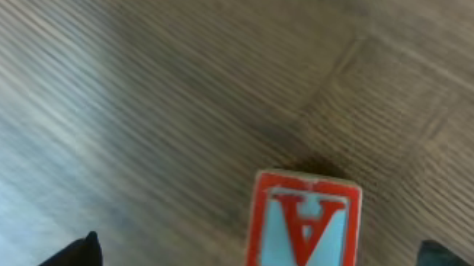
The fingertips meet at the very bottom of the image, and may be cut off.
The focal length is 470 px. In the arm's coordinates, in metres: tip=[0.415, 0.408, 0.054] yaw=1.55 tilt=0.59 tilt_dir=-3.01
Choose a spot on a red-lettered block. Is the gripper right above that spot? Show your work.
Red-lettered block: pixel (306, 205)
Going straight down, the gripper lands at: (270, 237)
Gap right in the picture ≈ 0.010 m
Gap up in the picture ≈ 0.009 m
Picture right, in the arm's axes = (cos(yaw), sin(yaw)) = (cos(1.55), sin(1.55)) = (0.021, 1.000)
Picture up, in the arm's axes = (-sin(yaw), cos(yaw)) = (-1.000, 0.021)
Move = gap right * picture right + gap up * picture up = 0.010 * (0.021, 1.000) + 0.009 * (-1.000, 0.021) = (-0.009, 0.010) m
Target = tip + move = (0.415, 0.408) + (-0.009, 0.010) = (0.406, 0.418) m
Length of the move = sqrt((-0.009)^2 + 0.010^2) = 0.013 m
Lined up (within 0.02 m)? 0.013 < 0.02, so yes
